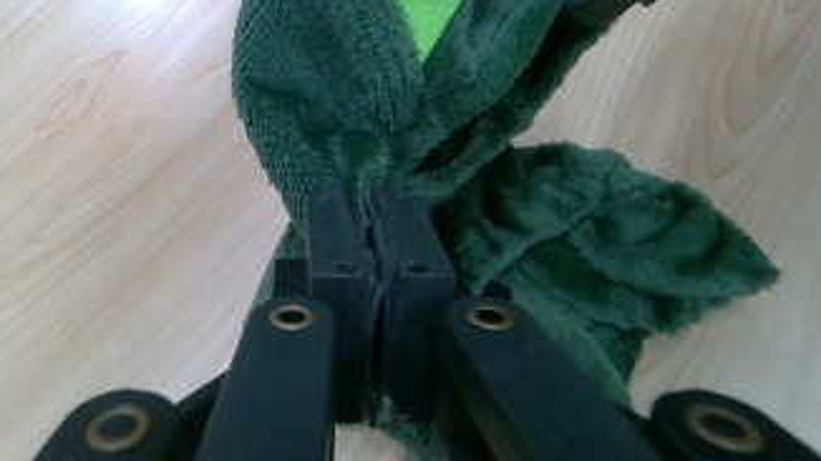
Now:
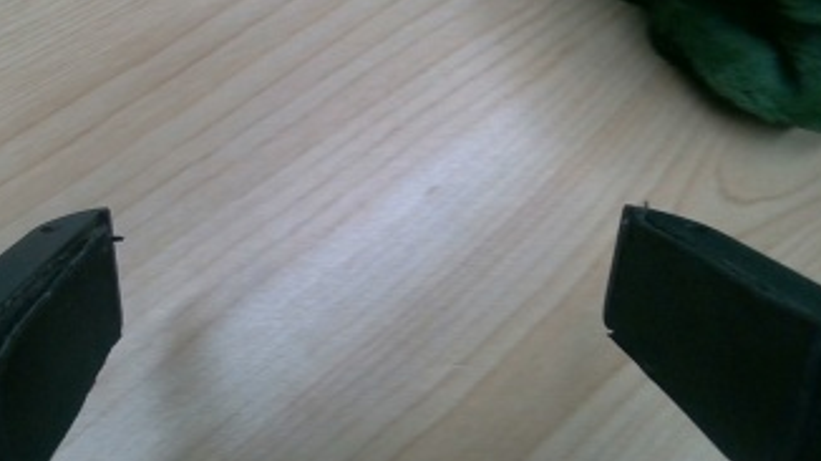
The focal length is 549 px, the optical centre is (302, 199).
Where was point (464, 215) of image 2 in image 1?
out of view
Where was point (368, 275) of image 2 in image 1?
out of view
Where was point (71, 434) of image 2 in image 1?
out of view
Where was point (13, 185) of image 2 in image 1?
out of view
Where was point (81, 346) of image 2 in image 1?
on the gripper
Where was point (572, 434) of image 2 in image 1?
out of view
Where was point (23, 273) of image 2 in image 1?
on the gripper
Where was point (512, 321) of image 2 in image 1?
out of view
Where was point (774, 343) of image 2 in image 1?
on the gripper
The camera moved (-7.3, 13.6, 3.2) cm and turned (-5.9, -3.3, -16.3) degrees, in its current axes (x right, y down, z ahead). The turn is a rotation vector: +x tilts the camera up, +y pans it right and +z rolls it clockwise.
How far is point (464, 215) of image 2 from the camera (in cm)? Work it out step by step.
Match in image 1: out of view, so can't triangulate
Depth ≈ 13.9 cm
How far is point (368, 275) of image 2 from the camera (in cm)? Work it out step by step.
Match in image 1: out of view, so can't triangulate
Depth ≈ 13.3 cm
